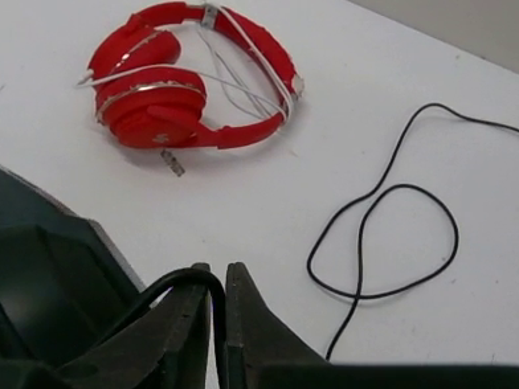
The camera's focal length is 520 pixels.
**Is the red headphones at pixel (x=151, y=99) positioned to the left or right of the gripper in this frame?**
left

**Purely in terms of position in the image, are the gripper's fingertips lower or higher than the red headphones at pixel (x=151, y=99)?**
lower

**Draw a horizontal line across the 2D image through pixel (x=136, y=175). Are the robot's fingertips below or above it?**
below

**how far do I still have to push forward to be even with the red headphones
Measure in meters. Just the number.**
0.249

